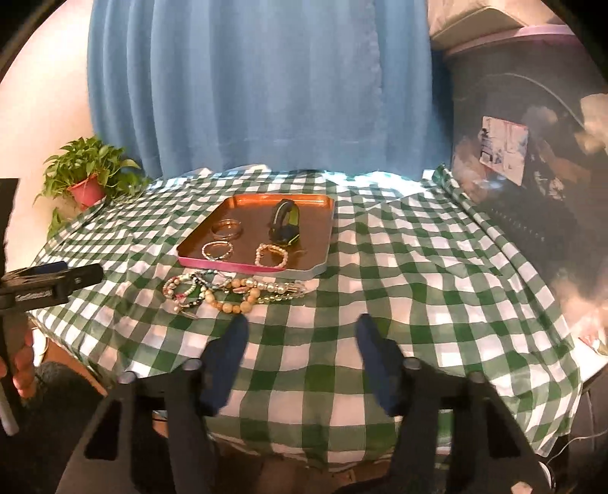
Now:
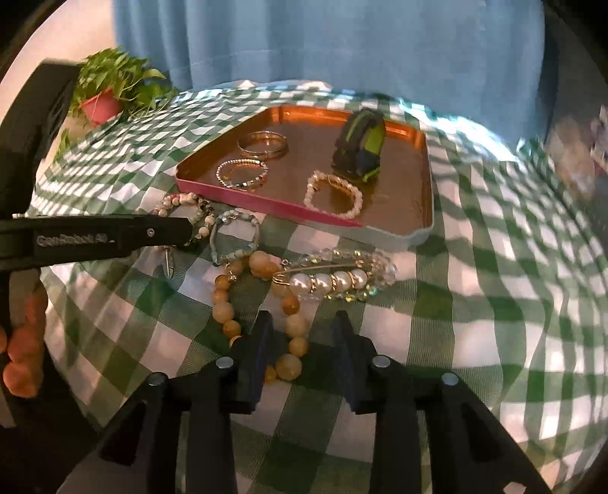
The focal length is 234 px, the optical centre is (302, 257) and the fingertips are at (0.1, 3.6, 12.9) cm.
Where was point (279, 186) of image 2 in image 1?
[240, 255]
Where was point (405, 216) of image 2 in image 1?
[314, 260]
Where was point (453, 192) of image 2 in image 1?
[349, 237]
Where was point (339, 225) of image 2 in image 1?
[275, 272]
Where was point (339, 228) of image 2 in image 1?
[275, 273]
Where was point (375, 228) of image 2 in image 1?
[293, 269]
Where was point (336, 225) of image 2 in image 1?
[273, 272]
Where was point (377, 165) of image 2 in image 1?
[297, 233]
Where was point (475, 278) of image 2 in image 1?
[359, 283]
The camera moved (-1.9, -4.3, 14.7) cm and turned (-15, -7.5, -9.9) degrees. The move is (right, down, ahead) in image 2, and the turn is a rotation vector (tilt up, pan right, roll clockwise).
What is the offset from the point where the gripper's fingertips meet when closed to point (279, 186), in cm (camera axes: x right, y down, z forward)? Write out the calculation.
Match in image 1: (240, 255)
Lens distortion: small
With the camera's turn undone = (240, 255) rotated by (15, 7.5, 9.9) degrees = (277, 185)
Shift in x = 277 - 279 = -2 px, too small to triangulate
Depth by eye: about 20.8 cm
Right of the camera: about -2.2 cm
Down from the camera: about -6.5 cm
From the fingertips = (right, down, depth) - fingertips = (-2.2, -6.5, 20.8) - (0.1, 3.6, 12.9) = (-2.3, -10.1, 7.9) cm
Would closing now pinch that exact spot? no
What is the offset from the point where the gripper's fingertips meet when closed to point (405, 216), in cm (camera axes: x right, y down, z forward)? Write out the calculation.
Match in image 1: (314, 260)
Lens distortion: too large to triangulate
Depth by eye: about 18.4 cm
Right of the camera: about 8.8 cm
Down from the camera: about -3.5 cm
From the fingertips = (right, down, depth) - fingertips = (8.8, -3.5, 18.4) - (0.1, 3.6, 12.9) = (8.7, -7.1, 5.5) cm
Would closing now pinch that exact spot? no
